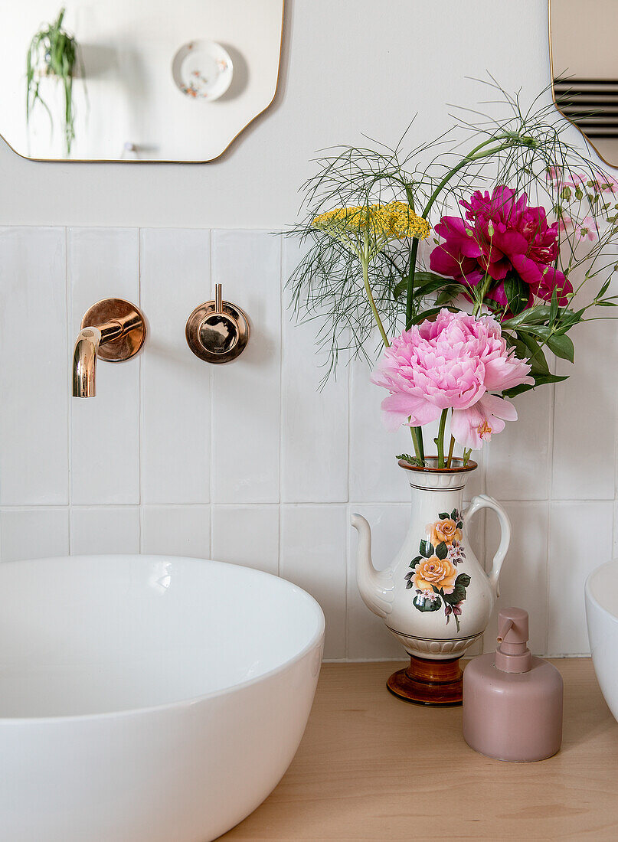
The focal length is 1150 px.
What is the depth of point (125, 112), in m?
1.235
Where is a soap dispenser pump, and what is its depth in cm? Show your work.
Pixel: (512, 697)
Endpoints: (507, 608), (517, 761)
Apparent size = √((517 - 507)² + (761 - 608)²) = 153 px
Real size ≈ 14.0 cm
Depth = focal length · real size / apparent size = 1150 · 14.0 / 153 = 105.2 cm
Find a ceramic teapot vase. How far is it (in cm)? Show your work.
Pixel: (433, 583)
Endpoints: (424, 703), (436, 459)
Apparent size = √((436 - 424)² + (703 - 459)²) = 244 px
Real size ≈ 24.4 cm
Depth = focal length · real size / apparent size = 1150 · 24.4 / 244 = 115.0 cm
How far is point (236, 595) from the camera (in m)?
1.163
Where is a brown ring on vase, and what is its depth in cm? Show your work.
Pixel: (440, 470)
Endpoints: (399, 466), (477, 465)
Apparent size = √((477 - 399)² + (466 - 465)²) = 78 px
Real size ≈ 7.9 cm
Depth = focal length · real size / apparent size = 1150 · 7.9 / 78 = 116.5 cm
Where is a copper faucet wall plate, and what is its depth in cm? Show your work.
Pixel: (217, 331)
Endpoints: (210, 362), (220, 285)
Apparent size = √((220 - 210)² + (362 - 285)²) = 78 px
Real size ≈ 8.4 cm
Depth = focal length · real size / apparent size = 1150 · 8.4 / 78 = 123.8 cm
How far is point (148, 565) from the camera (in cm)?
119.6
